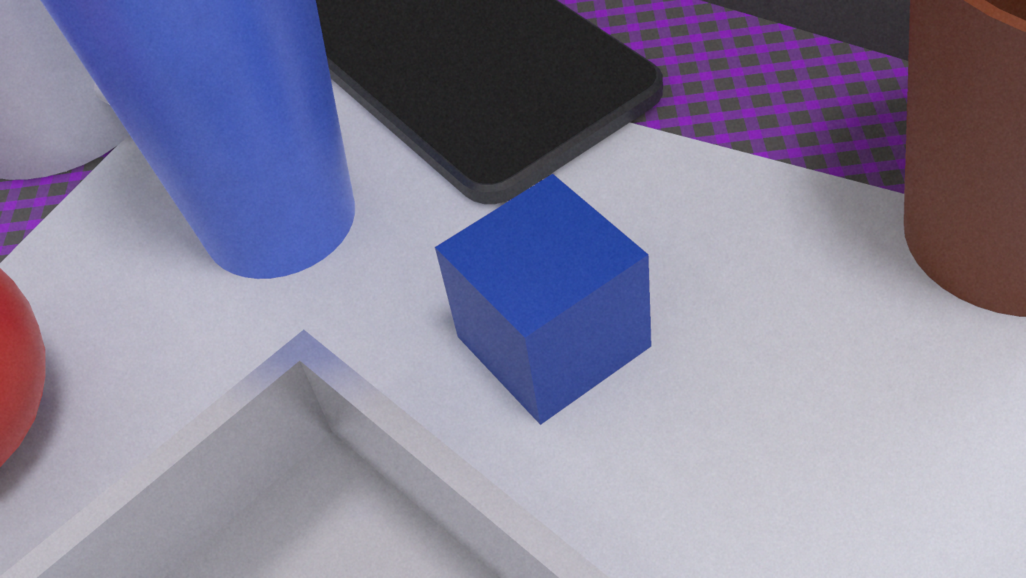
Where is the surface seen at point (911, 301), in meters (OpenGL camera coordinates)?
(0.103, -0.003, -0.285)

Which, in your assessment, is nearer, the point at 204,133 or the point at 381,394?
the point at 381,394

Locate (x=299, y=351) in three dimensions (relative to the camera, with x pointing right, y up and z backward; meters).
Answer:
(-0.049, -0.014, -0.254)

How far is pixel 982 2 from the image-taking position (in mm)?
214

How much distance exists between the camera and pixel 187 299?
31.4 cm

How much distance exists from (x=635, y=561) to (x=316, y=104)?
5.43 inches

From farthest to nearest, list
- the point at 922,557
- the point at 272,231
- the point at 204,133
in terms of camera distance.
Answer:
the point at 272,231
the point at 204,133
the point at 922,557

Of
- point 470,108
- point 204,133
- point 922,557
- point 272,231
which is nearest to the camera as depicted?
point 922,557

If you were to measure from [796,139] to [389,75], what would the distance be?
5.08 inches

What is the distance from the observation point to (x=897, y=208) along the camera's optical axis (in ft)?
1.001

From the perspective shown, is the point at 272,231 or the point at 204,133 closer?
the point at 204,133

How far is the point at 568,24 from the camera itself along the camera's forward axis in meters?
0.360

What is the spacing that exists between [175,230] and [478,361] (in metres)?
0.109

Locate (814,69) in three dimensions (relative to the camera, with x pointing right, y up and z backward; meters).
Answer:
(0.095, 0.069, -0.347)

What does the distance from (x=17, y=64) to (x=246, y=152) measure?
0.099m

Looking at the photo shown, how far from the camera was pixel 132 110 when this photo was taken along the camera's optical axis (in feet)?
0.862

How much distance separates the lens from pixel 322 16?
379mm

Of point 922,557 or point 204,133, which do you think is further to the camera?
point 204,133

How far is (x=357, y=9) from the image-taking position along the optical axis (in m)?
0.379

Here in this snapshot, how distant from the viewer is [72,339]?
0.310 metres

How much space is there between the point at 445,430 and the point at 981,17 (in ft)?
0.501

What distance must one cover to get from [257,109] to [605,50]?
0.128m

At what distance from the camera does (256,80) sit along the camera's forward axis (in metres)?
0.259
